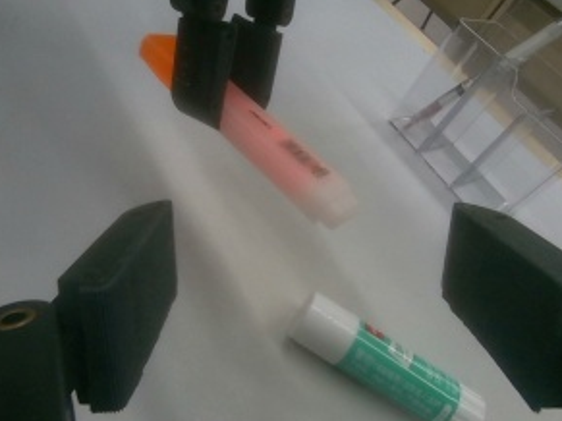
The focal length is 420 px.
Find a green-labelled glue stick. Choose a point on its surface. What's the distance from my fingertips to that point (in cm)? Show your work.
Where the fingertips would meet: at (304, 223), depth ≈ 11.2 cm
Green-labelled glue stick: at (331, 331), depth ≈ 19.4 cm
Forward = object depth - fingertip depth = 19.4 - 11.2 = 8.2 cm
Right of the fingertips ≈ 1.9 cm
Down from the fingertips ≈ 5.5 cm
Straight-line distance = √(forward² + right² + down²) = √(8.2² + 1.9² + 5.5²) = 10.1 cm
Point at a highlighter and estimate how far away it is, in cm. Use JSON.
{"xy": [302, 174], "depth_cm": 16.2}
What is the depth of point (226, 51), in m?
0.157
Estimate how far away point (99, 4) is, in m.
0.332
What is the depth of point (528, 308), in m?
0.074
